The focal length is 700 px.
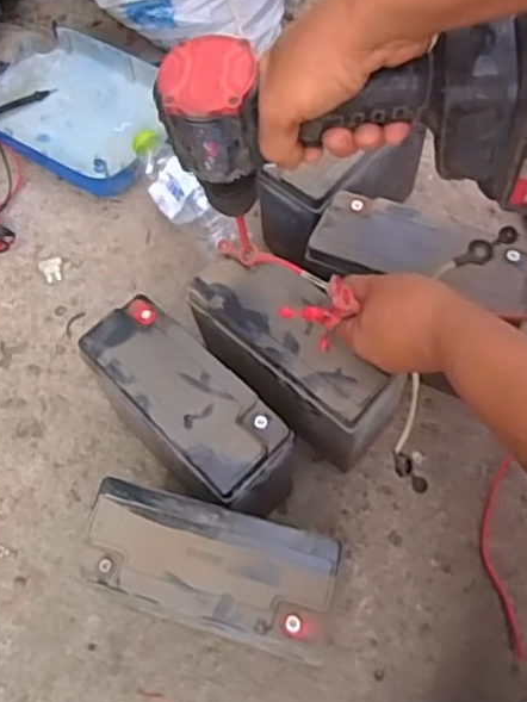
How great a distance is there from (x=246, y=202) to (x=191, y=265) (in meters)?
0.307

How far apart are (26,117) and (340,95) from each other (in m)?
0.612

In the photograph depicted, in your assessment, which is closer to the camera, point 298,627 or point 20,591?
point 298,627

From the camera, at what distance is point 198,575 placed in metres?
0.483

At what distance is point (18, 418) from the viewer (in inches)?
27.90

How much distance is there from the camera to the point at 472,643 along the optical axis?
61.7 cm

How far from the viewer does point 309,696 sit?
0.611 metres

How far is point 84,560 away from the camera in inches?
19.73

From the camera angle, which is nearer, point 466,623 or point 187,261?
point 466,623

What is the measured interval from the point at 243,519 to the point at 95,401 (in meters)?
0.280

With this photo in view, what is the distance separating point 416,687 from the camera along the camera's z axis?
1.996ft

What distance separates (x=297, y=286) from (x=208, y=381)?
108mm

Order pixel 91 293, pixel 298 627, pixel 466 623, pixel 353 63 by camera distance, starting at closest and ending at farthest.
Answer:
pixel 353 63
pixel 298 627
pixel 466 623
pixel 91 293

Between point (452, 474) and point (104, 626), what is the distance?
340 millimetres

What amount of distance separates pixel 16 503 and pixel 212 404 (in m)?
0.273

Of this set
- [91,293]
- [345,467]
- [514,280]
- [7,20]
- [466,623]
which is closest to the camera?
[514,280]

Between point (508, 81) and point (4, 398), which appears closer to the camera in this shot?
point (508, 81)

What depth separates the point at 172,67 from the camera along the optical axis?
39.1 cm

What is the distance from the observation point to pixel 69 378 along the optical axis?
2.392 ft

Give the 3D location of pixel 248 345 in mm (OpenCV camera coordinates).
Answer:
(-13, -6, 572)

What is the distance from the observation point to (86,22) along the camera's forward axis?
950 mm

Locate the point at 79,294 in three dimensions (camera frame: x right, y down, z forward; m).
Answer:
(-0.208, -0.064, 0.768)

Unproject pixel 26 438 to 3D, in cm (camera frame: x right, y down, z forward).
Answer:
(-24.1, 8.7, 70.3)
